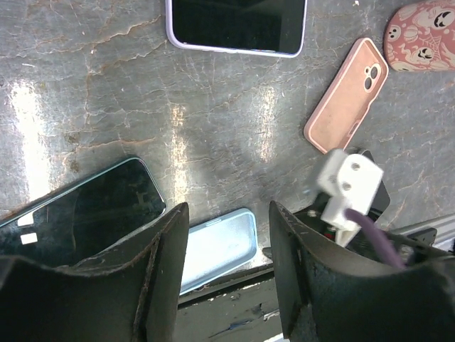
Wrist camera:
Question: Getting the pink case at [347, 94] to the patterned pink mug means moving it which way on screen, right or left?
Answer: Right

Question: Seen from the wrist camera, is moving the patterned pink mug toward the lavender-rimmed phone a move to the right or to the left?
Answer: Left

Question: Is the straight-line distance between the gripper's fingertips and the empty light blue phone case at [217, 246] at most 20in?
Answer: Yes

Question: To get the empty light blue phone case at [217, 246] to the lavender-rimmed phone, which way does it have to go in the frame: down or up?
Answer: Up

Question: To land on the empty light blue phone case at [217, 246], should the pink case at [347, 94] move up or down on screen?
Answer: Down

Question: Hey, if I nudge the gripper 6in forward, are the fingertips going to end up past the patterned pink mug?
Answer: No

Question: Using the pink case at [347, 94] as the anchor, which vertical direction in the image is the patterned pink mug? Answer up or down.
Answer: Up

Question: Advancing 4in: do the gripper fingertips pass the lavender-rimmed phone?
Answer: No

